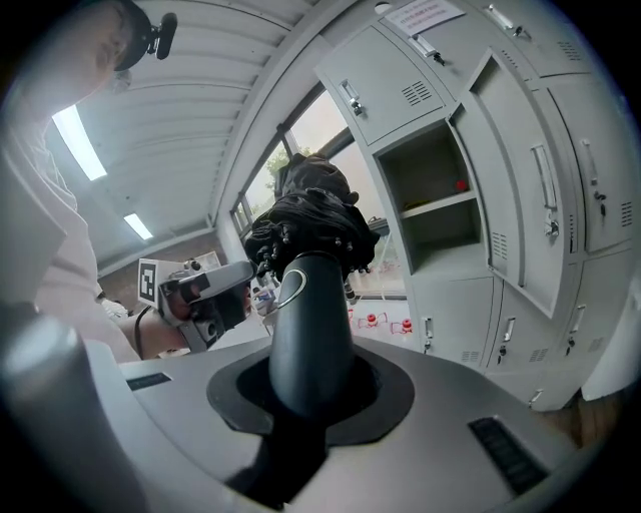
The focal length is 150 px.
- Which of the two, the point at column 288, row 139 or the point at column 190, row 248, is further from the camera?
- It's the point at column 190, row 248.
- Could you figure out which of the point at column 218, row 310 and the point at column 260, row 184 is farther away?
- The point at column 260, row 184 sits farther back.
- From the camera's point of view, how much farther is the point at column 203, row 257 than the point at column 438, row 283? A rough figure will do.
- About 3.1 m.
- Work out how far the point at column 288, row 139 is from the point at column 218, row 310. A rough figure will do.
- It comes to 2.0 m.
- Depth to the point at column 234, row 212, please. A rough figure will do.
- It's 3.4 m away.
